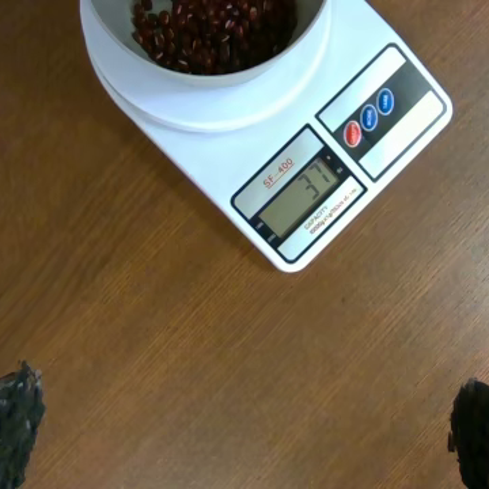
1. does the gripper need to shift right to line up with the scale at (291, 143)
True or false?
true
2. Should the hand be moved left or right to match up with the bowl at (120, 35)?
Looks like left.
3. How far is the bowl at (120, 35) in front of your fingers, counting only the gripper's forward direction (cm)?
The bowl at (120, 35) is 17.3 cm ahead.
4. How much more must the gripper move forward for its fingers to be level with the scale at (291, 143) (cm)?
Close to 19.7 cm.
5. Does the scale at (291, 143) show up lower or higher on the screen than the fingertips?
The scale at (291, 143) is higher in the picture.
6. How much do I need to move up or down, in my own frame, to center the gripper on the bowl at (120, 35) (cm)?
Estimate: 7.0 cm up.
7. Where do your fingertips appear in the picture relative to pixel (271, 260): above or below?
In the picture, the fingertips are below pixel (271, 260).
